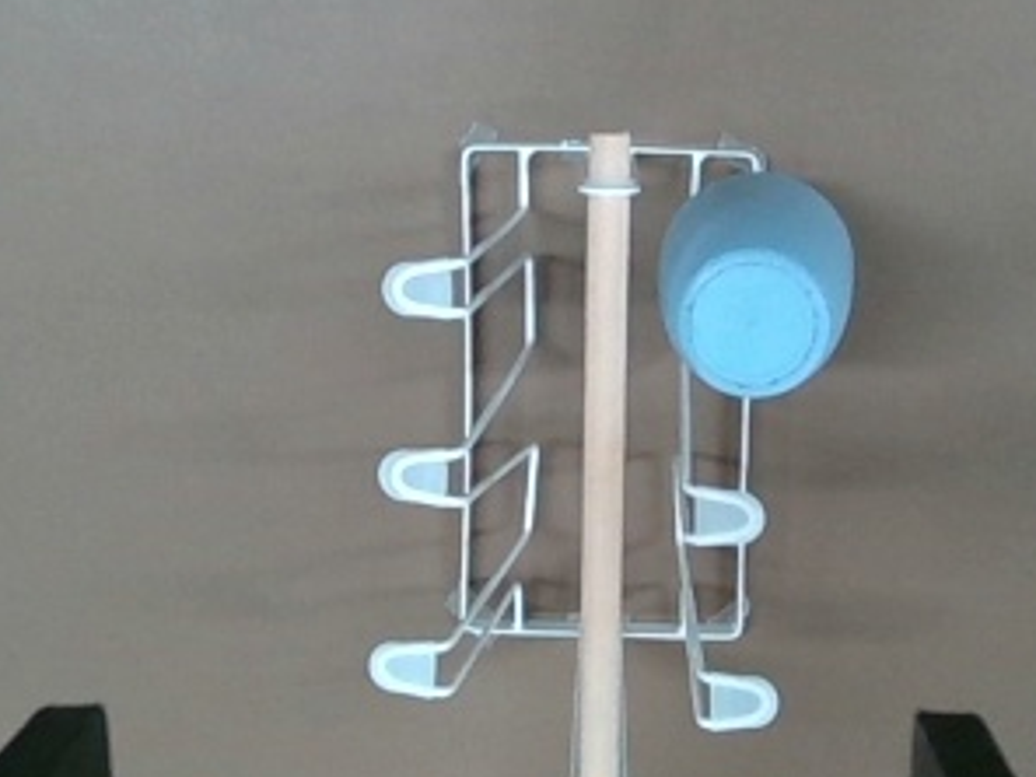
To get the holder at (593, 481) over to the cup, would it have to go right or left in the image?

right

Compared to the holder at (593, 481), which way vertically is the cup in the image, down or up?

up

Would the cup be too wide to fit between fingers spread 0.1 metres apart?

no

